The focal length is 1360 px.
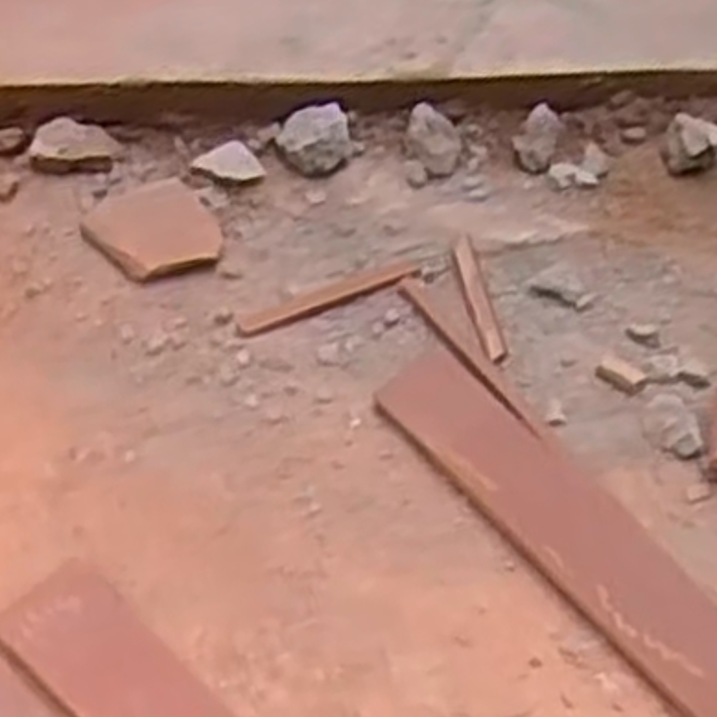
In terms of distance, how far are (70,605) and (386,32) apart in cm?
45.9

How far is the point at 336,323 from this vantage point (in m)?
0.847

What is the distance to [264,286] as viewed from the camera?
0.867m

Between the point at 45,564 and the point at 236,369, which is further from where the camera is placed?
the point at 236,369

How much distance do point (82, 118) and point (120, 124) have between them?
2.7cm

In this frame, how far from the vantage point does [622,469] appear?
78.3cm

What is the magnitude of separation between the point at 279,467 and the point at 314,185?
0.724ft

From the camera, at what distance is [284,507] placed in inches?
30.08

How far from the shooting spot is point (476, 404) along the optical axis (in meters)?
0.800

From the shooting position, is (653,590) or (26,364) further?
(26,364)

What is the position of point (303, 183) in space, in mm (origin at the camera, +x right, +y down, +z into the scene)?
(-37, -116, 912)

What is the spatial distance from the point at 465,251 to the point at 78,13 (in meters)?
0.331

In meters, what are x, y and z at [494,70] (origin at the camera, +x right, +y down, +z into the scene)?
(0.090, -0.191, 0.922)

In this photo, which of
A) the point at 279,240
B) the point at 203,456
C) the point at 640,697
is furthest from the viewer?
the point at 279,240

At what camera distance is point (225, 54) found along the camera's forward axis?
0.938 m

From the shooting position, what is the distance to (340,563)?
29.28 inches

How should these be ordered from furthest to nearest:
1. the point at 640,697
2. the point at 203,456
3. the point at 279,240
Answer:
the point at 279,240 > the point at 203,456 > the point at 640,697

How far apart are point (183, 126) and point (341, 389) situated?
0.242 meters

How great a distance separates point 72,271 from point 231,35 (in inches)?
8.20

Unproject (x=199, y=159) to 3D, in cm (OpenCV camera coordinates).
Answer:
(-10.7, -13.4, 92.3)

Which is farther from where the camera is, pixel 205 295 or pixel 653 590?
pixel 205 295

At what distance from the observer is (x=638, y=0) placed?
38.52 inches

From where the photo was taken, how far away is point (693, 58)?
3.082ft
